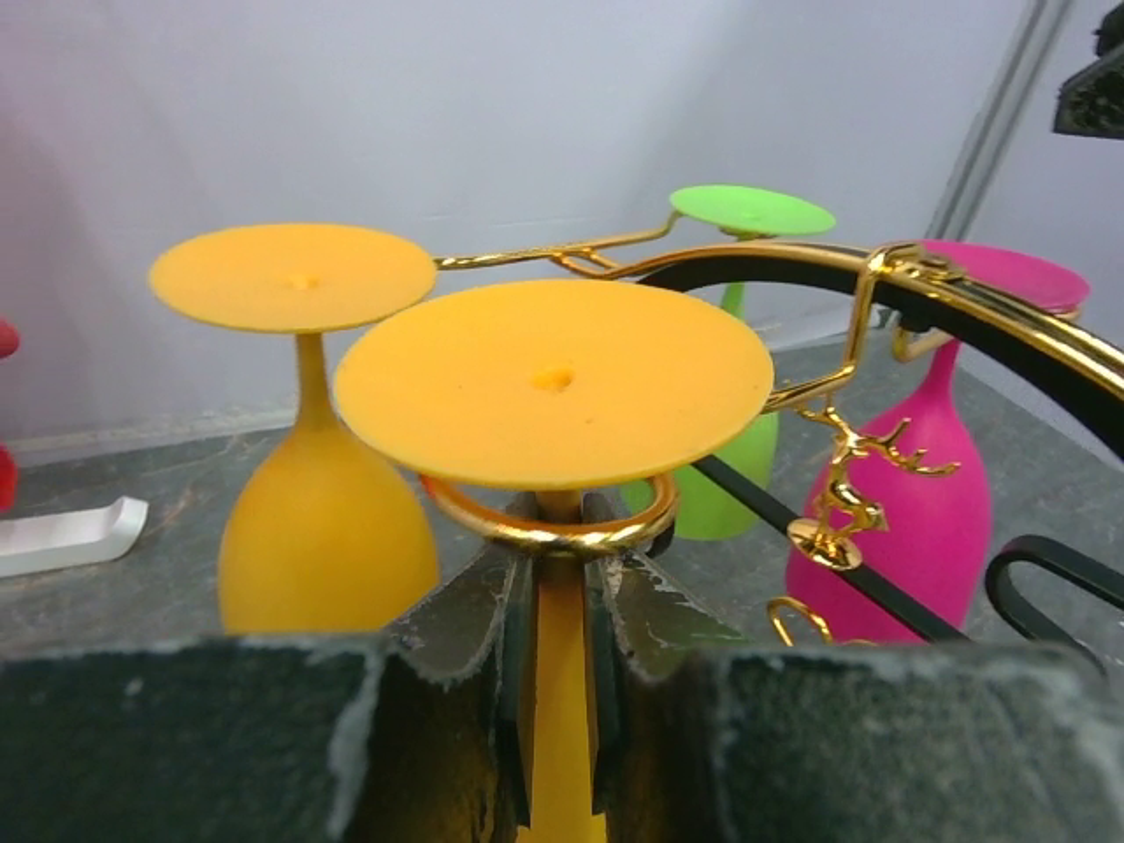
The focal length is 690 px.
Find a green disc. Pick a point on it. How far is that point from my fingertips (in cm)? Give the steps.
Where the fingertips would meet: at (561, 509), depth ≈ 14.9 cm
Green disc: at (734, 209), depth ≈ 31.0 cm
Forward = object depth − fingertip depth = 31.0 − 14.9 = 16.1 cm
Right of the fingertips ≈ 7.6 cm
Down from the fingertips ≈ -11.5 cm
Straight-line distance = √(forward² + right² + down²) = √(16.1² + 7.6² + (-11.5)²) = 21.2 cm
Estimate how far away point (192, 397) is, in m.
0.511
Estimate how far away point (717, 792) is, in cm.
3.5
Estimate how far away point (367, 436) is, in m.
0.101
